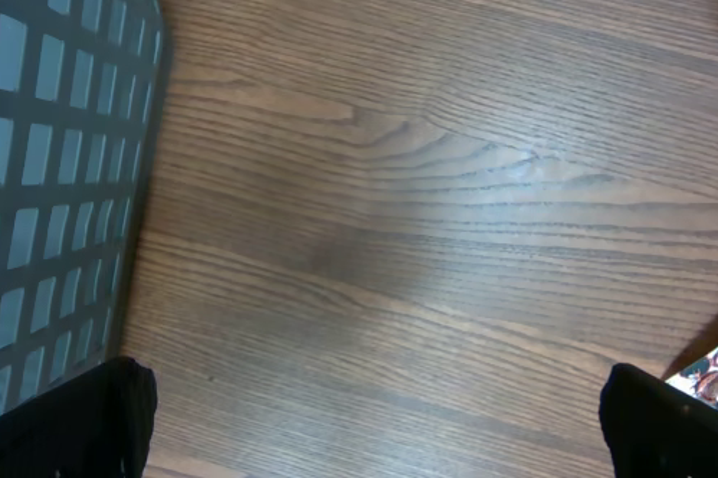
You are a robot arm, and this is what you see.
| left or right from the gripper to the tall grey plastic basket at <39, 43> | left |
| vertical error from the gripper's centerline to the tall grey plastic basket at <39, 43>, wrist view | up: 5.4cm |
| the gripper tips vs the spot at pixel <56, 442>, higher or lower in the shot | higher |
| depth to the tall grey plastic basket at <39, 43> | 18.9cm |
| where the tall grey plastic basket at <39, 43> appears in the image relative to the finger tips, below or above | above |
